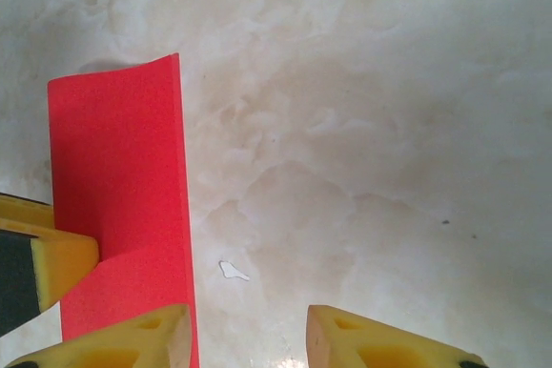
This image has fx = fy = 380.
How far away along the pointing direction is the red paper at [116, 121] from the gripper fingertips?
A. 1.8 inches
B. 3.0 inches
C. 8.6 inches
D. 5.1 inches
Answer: D
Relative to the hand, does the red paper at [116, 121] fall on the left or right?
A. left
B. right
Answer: A
